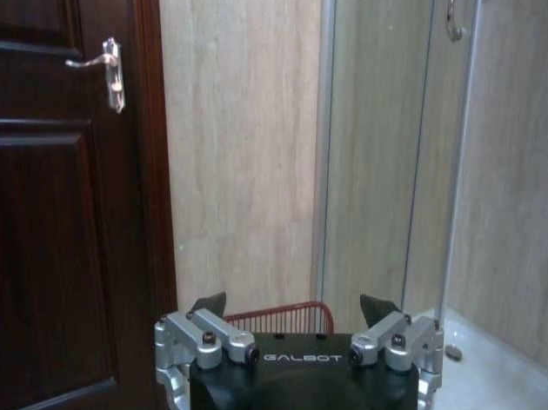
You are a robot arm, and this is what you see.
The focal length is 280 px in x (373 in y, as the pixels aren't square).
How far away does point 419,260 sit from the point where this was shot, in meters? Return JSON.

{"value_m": 0.670}

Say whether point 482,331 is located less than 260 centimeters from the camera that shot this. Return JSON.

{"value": true}

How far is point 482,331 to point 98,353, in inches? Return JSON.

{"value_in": 58.8}

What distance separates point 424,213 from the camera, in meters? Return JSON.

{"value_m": 0.655}

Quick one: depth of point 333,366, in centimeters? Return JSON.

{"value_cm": 12.6}

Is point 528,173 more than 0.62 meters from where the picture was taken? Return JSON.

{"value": true}

